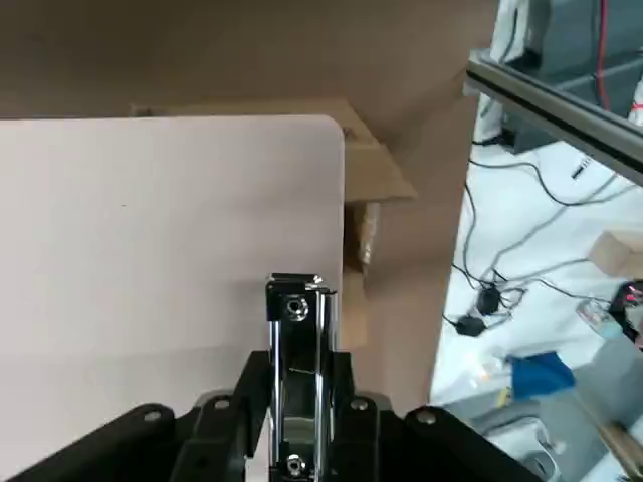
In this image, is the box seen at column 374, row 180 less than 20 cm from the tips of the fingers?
No.
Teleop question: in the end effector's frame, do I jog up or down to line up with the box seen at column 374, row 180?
Up.
